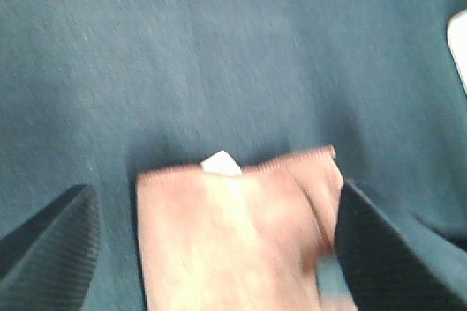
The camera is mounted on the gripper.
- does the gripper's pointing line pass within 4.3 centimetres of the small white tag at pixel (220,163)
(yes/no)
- No.
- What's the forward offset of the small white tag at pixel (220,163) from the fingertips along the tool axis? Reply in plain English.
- Estimated 16.5 centimetres.
